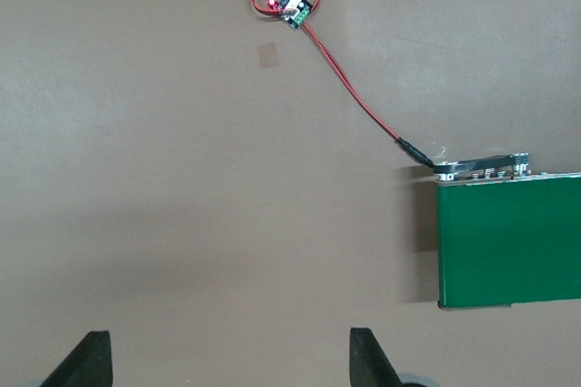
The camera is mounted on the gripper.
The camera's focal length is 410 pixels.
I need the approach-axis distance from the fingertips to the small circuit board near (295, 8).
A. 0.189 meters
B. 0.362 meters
B. 0.362 meters
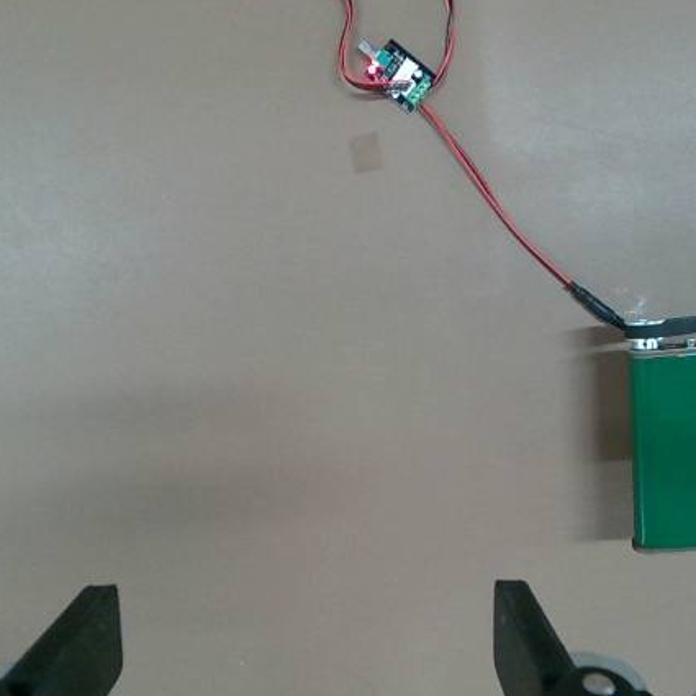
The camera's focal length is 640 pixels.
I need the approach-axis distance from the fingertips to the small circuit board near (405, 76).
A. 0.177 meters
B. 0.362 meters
B. 0.362 meters
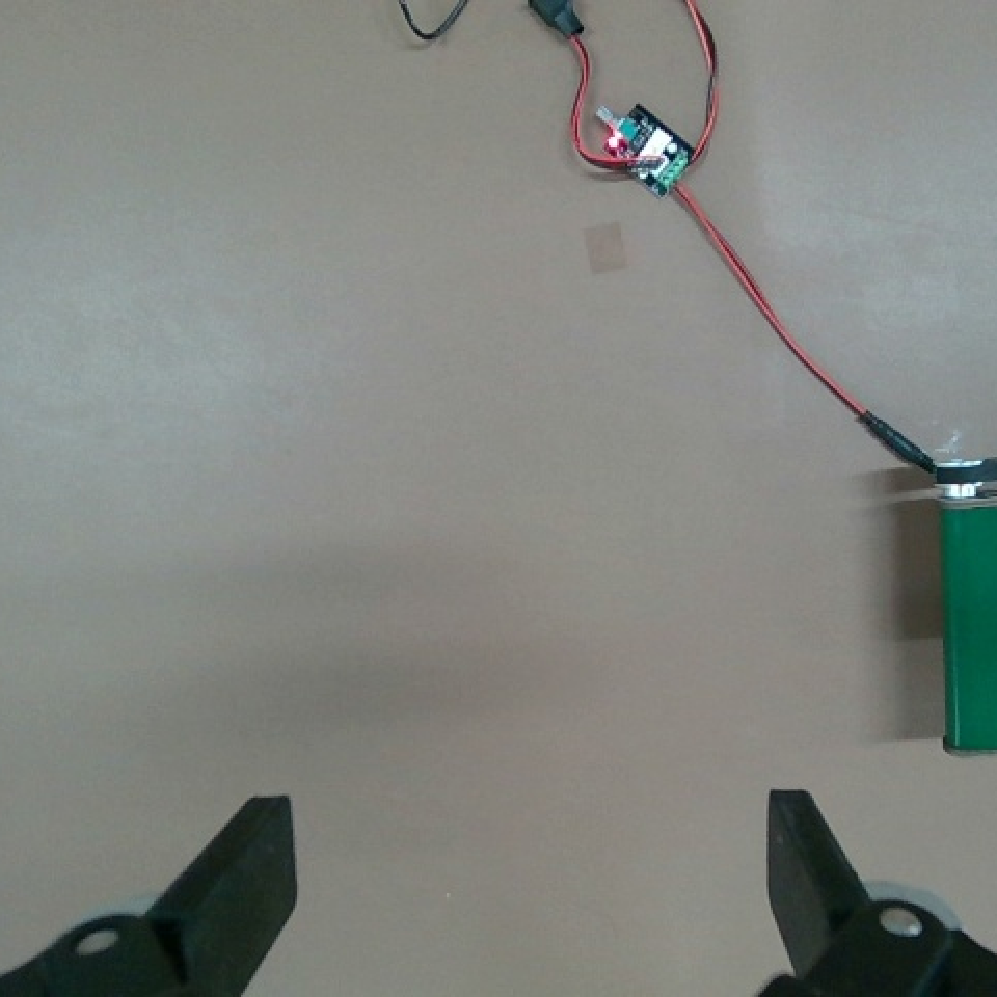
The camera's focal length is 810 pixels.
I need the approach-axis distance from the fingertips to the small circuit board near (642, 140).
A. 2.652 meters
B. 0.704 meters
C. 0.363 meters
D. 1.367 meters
C. 0.363 meters
